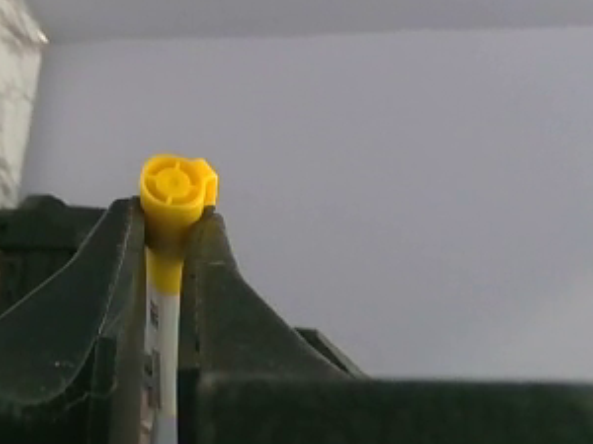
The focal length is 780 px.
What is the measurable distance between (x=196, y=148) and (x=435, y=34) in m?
0.353

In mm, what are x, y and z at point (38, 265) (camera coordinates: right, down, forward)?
(-240, 41, 705)

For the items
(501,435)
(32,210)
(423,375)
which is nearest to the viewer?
(501,435)

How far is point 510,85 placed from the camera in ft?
3.315

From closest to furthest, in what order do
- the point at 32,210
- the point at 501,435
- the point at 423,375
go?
the point at 501,435 → the point at 32,210 → the point at 423,375

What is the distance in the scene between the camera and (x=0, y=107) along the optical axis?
0.886 metres

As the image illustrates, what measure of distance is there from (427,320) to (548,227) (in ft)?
0.593

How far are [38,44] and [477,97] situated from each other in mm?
584

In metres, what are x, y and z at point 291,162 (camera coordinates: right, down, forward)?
(-0.008, -0.077, 0.992)

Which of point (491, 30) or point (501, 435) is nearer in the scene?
point (501, 435)

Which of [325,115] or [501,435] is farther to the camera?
[325,115]

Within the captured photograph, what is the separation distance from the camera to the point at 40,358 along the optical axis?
0.078m

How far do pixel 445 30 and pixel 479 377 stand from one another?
1.463 feet

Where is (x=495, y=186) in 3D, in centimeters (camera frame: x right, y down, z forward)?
(23.6, -4.5, 97.0)

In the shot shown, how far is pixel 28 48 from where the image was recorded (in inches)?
38.22

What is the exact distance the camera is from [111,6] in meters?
0.987

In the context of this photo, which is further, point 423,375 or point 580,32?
point 580,32

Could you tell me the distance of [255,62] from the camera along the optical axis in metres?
1.039

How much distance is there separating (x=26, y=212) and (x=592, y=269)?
62.9 cm

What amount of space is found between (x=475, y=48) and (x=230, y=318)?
0.997 m

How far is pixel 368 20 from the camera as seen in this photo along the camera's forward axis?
101.7cm

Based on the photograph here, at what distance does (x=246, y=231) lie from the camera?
3.165 feet

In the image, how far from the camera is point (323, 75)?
1.028 meters
